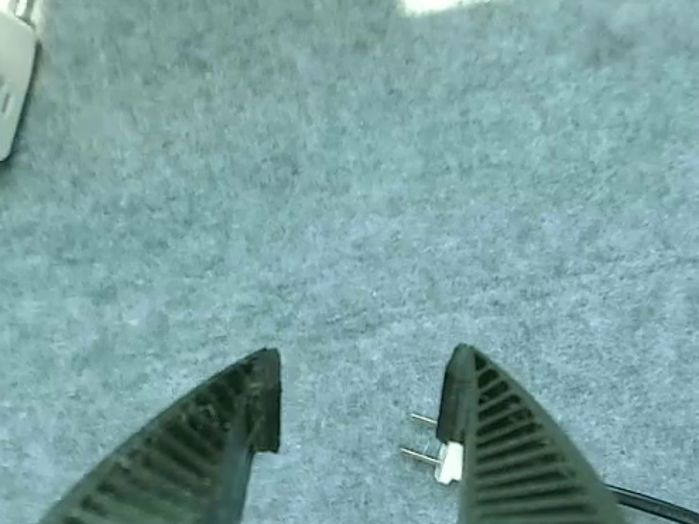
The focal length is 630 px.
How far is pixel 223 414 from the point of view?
10.7 cm

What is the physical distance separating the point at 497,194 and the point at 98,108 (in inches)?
5.77

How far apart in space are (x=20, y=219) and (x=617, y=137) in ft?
0.706

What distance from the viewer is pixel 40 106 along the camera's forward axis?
225mm

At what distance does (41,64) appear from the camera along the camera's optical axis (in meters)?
0.225

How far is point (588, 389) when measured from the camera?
23.1 cm

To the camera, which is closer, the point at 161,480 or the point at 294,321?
the point at 161,480

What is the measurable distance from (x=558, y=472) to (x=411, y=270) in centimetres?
13.8

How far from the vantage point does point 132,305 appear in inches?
8.92

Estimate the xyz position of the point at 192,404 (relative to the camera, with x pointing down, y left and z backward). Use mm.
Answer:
(24, 27, -108)

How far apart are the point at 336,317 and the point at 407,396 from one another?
0.038m

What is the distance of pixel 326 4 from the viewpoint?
0.227 meters

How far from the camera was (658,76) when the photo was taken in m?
0.230

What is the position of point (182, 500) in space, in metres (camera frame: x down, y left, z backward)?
(0.033, 0.023, -0.087)

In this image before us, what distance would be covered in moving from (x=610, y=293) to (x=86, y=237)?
18.8 cm

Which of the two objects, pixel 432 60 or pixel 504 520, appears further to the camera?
pixel 432 60

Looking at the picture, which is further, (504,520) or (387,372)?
(387,372)

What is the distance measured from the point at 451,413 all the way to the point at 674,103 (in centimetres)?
17.1

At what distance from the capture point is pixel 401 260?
0.229 m

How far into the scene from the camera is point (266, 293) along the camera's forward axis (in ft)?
0.746

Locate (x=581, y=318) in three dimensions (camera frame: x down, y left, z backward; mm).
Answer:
(20, -82, -231)
